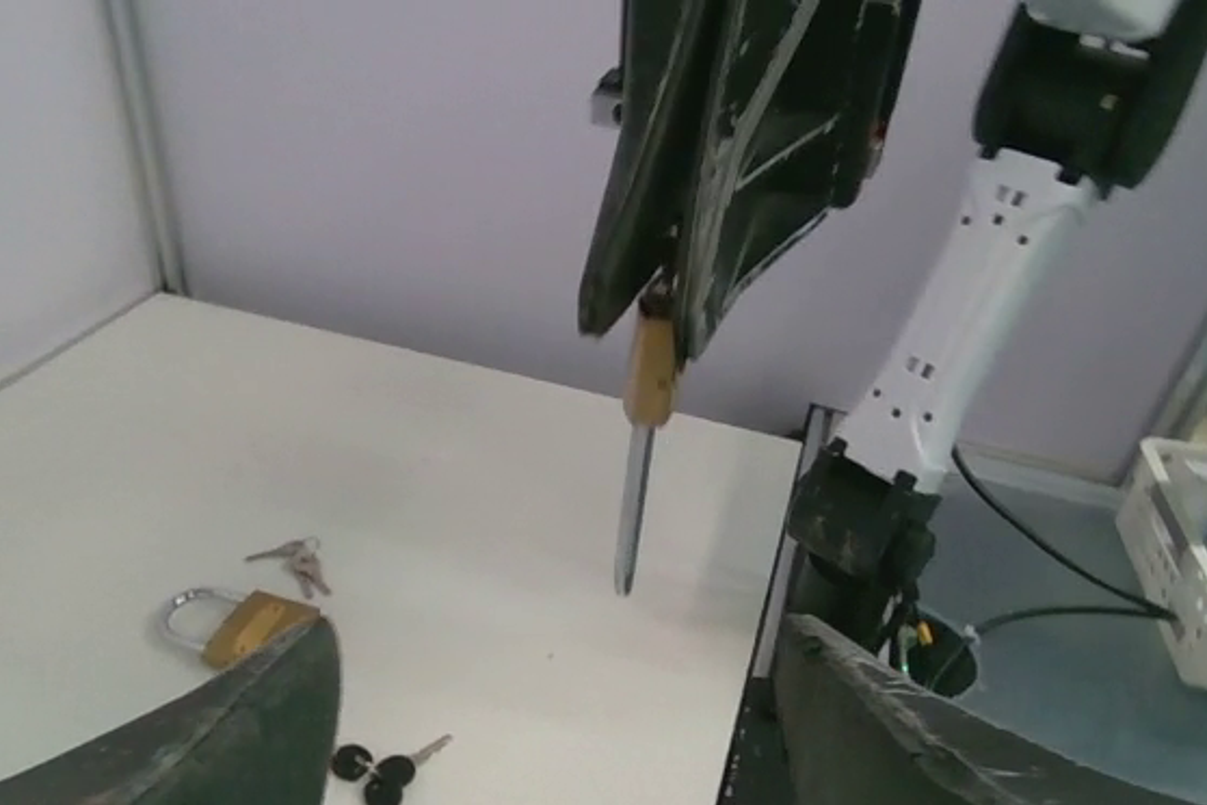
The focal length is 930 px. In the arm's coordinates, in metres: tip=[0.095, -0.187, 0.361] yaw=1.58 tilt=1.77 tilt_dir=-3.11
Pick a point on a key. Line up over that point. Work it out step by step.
Key: pixel (381, 790)
Going straight down, the gripper lands: below the image
Gap right in the image ~ -0.078 m
Gap up in the image ~ 0.214 m
Image right, in the arm's axes = (cos(yaw), sin(yaw)) = (cos(1.58), sin(1.58)) = (-0.009, 1.000)
Image up, in the arm's axes = (-sin(yaw), cos(yaw)) = (-1.000, -0.009)
Move = gap right * image right + gap up * image up = -0.078 * (-0.009, 1.000) + 0.214 * (-1.000, -0.009) = (-0.213, -0.080) m
New position = tip + move = (0.095, -0.187) + (-0.213, -0.080) = (-0.118, -0.267) m
Distance to move = sqrt((-0.213)**2 + (-0.080)**2) = 0.228 m
Lined up to begin with (within 0.02 m)? 0.228 >= 0.02, so no
